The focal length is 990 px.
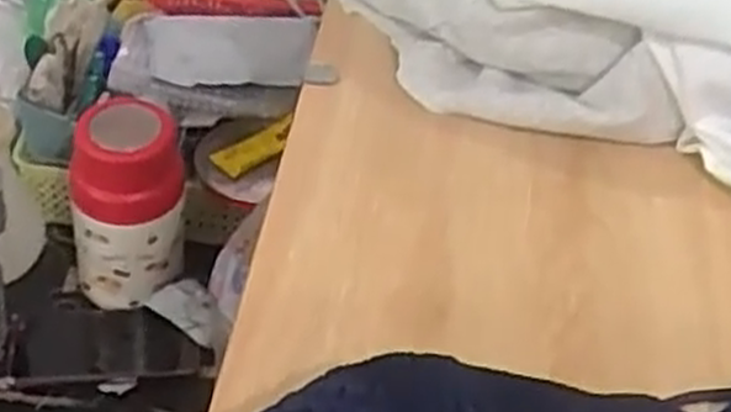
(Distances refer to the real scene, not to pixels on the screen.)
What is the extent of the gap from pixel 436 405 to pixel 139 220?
0.506 metres

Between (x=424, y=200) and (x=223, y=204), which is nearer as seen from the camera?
(x=424, y=200)

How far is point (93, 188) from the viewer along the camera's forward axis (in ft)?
2.760

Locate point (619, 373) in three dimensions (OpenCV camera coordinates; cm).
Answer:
(12.0, 7.8, 47.8)

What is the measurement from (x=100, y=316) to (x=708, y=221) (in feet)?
1.938

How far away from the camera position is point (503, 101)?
2.016 feet

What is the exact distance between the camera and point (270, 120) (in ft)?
3.252

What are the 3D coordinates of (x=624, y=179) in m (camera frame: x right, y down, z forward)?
(0.156, -0.017, 0.602)

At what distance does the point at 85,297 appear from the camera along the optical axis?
0.944 meters

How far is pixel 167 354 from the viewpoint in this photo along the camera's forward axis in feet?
3.150

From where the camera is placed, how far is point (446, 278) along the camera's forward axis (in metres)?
0.515

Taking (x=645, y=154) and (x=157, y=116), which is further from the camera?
(x=157, y=116)

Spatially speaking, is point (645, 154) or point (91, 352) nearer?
point (645, 154)

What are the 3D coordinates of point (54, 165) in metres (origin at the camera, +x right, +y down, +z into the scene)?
(-0.306, -0.040, 0.964)

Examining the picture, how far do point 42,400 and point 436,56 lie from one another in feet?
1.518

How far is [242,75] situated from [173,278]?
0.689 feet

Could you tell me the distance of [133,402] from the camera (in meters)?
0.873

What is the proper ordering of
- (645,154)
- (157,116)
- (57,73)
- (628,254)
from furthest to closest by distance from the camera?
(57,73) > (157,116) > (645,154) > (628,254)

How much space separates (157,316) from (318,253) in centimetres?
42.7

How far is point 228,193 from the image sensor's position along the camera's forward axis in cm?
94.7

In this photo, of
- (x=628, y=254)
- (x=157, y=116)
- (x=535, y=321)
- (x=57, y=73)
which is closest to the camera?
(x=535, y=321)

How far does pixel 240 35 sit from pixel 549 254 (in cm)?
61.0

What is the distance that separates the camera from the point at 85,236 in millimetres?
883
